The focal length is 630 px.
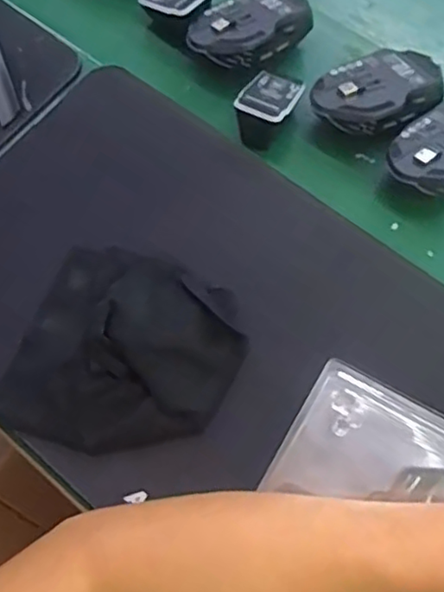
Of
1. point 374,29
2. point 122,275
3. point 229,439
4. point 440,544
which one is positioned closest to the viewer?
point 440,544

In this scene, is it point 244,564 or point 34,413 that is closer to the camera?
point 244,564

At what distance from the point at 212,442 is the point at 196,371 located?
53 mm

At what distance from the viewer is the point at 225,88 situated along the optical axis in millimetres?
617

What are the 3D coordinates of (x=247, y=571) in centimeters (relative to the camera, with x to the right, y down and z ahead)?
(1.3, 14.5, 32.5)

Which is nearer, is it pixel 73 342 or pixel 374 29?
pixel 73 342

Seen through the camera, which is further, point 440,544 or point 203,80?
point 203,80

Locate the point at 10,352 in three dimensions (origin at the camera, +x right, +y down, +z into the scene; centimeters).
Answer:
(-16.6, 4.4, 49.0)

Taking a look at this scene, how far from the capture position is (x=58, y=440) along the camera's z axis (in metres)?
0.465

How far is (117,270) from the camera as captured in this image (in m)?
0.503

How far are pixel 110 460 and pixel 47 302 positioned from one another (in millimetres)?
138

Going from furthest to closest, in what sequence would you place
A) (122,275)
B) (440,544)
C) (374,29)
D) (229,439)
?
(374,29) > (122,275) > (229,439) > (440,544)

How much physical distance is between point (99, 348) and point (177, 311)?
0.065m

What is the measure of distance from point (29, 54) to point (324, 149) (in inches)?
11.10

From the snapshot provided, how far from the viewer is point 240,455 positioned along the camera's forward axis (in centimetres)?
44.6

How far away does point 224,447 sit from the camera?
450mm

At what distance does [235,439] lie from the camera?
452 millimetres

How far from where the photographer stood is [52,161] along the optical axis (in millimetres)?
547

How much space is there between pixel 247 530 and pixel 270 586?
0.100 feet

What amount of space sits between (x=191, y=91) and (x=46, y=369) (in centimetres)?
31.0

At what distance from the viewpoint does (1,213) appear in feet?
1.755

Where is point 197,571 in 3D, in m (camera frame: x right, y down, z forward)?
(-0.013, 0.145, 0.324)

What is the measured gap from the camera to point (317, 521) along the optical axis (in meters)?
0.330
